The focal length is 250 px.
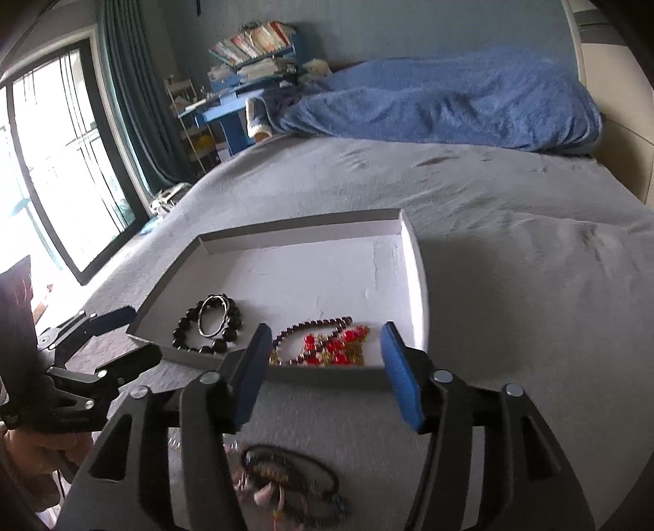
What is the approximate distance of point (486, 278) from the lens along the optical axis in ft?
0.703

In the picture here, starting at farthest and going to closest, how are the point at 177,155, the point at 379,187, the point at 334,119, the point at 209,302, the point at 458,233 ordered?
1. the point at 177,155
2. the point at 334,119
3. the point at 379,187
4. the point at 458,233
5. the point at 209,302

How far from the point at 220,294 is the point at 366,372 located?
0.609 feet

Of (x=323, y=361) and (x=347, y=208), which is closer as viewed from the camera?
(x=323, y=361)

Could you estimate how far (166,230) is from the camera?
0.470 meters

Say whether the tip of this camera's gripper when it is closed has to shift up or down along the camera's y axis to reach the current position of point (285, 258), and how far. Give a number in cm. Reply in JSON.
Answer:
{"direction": "up", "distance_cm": 4.8}

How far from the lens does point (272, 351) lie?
0.199 meters

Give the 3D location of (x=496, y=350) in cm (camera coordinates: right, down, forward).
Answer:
(13.5, 6.5, 15.6)

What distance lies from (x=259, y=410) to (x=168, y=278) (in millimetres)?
218

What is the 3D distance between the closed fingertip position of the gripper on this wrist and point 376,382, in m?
0.056

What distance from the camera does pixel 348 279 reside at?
25.3 centimetres

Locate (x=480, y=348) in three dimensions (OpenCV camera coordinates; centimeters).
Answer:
(12.3, 6.3, 16.3)

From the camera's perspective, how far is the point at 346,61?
1.209 m

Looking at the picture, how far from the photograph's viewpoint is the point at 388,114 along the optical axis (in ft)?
2.367

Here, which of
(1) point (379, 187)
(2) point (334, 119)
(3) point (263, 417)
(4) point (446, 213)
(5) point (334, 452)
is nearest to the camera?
(5) point (334, 452)

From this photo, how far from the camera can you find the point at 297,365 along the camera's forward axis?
0.149 metres

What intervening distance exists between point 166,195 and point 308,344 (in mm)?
1856

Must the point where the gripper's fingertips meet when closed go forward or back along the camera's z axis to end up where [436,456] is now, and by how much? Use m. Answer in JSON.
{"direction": "back", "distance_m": 0.086}

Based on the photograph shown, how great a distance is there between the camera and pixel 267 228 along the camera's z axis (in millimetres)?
317

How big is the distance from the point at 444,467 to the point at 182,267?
354mm

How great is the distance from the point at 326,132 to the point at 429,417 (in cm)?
95.7

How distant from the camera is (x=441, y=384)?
69 millimetres

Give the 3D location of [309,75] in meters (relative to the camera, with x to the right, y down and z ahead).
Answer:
(-0.095, -1.217, 1.248)

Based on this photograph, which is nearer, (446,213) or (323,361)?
(323,361)

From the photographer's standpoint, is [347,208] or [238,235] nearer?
[238,235]

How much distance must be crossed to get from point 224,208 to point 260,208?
0.106 metres

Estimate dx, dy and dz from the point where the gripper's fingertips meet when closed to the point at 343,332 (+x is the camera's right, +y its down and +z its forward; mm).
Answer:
(15, 15, 69)
